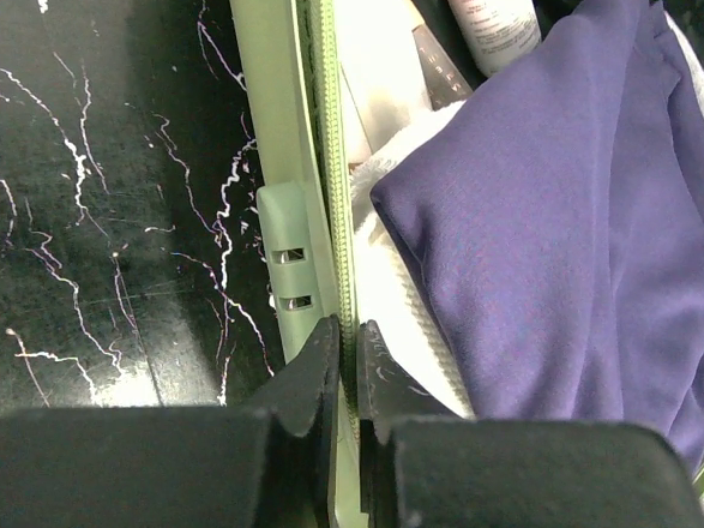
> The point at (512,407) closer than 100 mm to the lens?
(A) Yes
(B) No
B
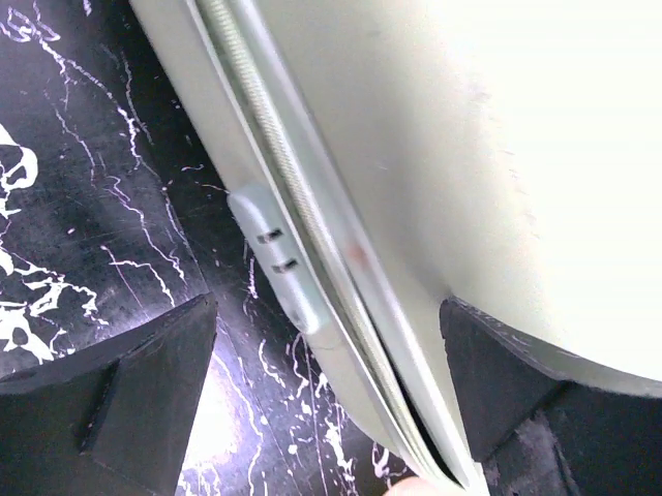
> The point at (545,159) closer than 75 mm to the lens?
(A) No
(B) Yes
A
